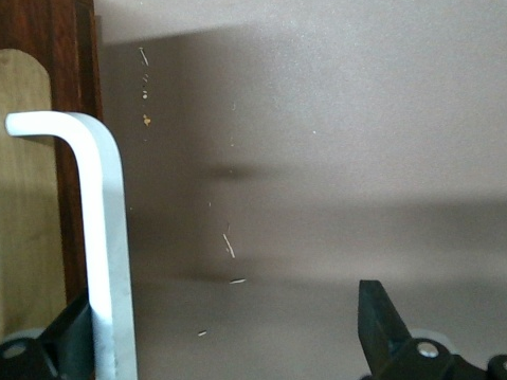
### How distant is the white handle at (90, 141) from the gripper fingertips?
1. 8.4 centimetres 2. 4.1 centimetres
1. 8.4 centimetres

